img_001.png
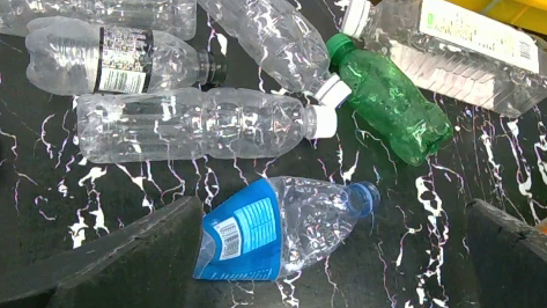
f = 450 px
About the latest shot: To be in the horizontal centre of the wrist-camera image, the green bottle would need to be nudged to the left.
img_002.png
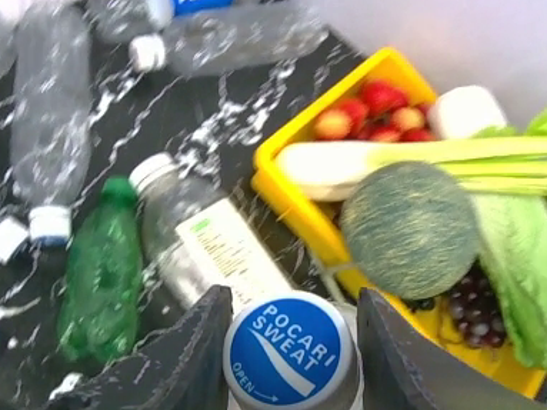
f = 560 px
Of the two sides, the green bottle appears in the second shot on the left.
